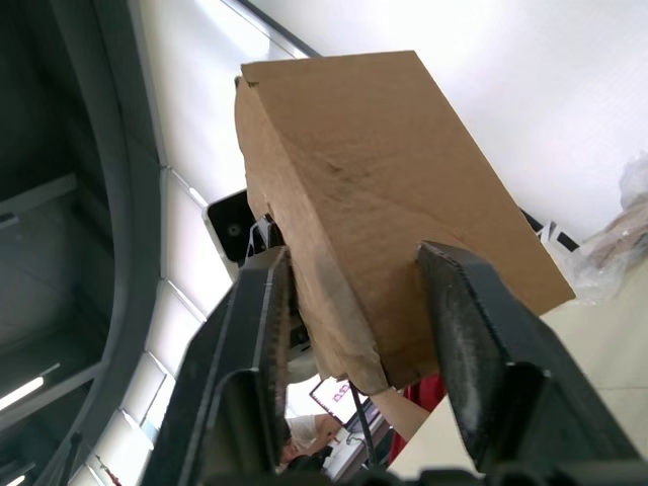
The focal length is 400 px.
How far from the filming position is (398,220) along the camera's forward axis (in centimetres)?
10.6

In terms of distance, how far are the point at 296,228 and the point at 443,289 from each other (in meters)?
0.058

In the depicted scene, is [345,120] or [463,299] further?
[345,120]

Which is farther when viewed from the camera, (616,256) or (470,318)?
(616,256)

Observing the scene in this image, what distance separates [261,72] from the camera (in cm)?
12.3

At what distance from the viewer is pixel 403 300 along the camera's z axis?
0.324 feet

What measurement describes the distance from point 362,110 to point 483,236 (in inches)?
2.04

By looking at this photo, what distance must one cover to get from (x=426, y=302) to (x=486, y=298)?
0.075ft

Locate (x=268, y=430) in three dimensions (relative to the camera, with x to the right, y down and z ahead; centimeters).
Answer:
(-1.0, 3.3, 6.7)

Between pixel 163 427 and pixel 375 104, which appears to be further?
pixel 375 104

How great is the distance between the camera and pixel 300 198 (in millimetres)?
115

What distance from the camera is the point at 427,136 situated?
5.09 inches

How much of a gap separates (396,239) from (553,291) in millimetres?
48

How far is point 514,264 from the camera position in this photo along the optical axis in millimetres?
110

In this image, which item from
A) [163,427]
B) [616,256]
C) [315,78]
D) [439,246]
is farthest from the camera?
[616,256]

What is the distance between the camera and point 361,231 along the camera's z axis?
0.105 meters

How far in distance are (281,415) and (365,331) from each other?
33 mm

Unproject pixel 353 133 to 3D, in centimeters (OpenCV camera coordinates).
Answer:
(0.9, -3.2, 11.7)

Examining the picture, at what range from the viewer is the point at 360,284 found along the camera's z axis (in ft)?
0.335

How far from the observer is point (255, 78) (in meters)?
0.121

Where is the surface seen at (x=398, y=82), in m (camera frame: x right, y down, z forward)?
(0.026, -0.055, 0.137)

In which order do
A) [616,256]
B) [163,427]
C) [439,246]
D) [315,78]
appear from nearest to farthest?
[163,427] → [439,246] → [315,78] → [616,256]
